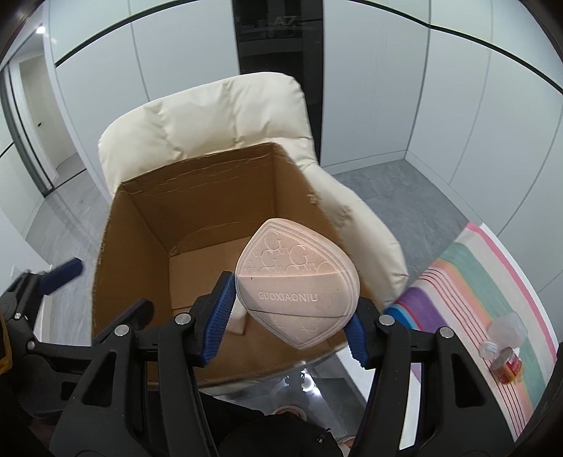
Along the viewing direction, how far away is the point at [213, 88]? Reply in plain English.
Somewhere near 42.1 cm.
What's the range from the camera to the point at [227, 299]? Reply in plain English.
The camera is 10.1 cm from the point at [227, 299].
Looking at this photo, what's the depth of the point at [386, 178]? Reply in plain English.
About 125.5 cm.
Looking at this photo, what's the depth of the point at [369, 123]? Reply in plain English.
It's 109.2 cm away.
